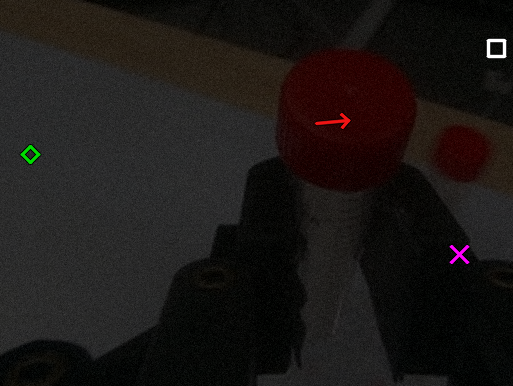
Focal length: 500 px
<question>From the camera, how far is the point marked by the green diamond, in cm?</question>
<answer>approximately 34.6 cm</answer>
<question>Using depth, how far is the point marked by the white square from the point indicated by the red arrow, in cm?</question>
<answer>approximately 167.0 cm</answer>
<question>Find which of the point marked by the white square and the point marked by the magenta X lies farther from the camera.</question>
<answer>the point marked by the white square</answer>
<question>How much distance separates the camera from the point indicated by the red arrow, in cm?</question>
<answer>approximately 6.4 cm</answer>
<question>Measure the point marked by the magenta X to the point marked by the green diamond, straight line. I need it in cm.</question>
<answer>approximately 33.2 cm</answer>
